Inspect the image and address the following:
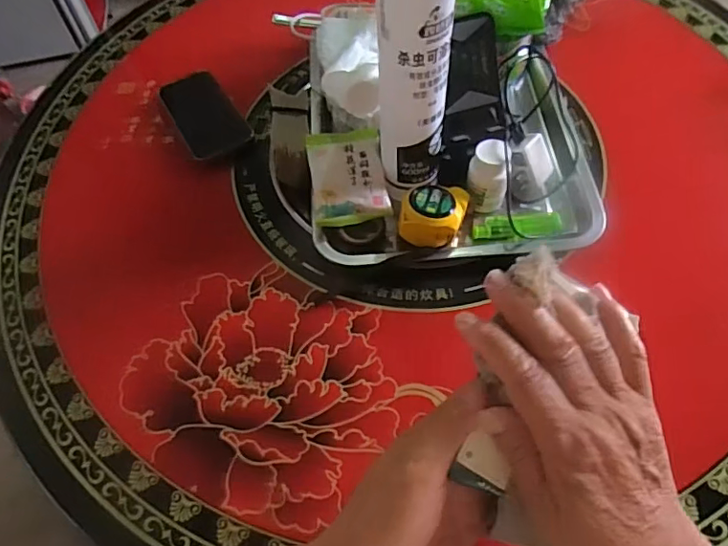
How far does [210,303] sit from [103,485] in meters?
0.176

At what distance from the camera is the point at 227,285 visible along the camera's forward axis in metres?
0.530

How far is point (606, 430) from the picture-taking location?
0.859 ft

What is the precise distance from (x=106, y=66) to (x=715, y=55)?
2.567ft

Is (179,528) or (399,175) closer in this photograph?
(179,528)

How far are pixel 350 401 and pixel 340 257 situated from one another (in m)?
0.137

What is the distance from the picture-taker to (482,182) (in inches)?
20.45

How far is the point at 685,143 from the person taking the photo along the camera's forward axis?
2.000ft

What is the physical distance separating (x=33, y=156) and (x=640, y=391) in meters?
0.664

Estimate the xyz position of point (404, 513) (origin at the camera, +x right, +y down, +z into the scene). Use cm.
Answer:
(2.0, 11.7, 26.1)

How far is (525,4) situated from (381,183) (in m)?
0.213

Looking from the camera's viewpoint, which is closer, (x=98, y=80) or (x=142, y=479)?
(x=142, y=479)

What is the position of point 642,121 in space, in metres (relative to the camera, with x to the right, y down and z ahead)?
(0.335, -0.182, 0.638)

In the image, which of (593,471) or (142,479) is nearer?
(593,471)

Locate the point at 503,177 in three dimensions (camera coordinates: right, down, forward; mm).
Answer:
(131, -90, 499)

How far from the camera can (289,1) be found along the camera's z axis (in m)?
0.747

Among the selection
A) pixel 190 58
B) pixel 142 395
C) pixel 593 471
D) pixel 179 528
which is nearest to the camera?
pixel 593 471

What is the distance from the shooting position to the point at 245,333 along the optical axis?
0.504 metres

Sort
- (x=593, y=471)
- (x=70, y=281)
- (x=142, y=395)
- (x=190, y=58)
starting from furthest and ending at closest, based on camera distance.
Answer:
1. (x=190, y=58)
2. (x=70, y=281)
3. (x=142, y=395)
4. (x=593, y=471)

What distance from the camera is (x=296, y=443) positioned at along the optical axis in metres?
0.449

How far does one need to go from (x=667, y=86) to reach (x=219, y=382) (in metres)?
0.624

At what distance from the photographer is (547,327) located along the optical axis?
10.67 inches

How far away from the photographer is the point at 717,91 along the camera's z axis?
632mm
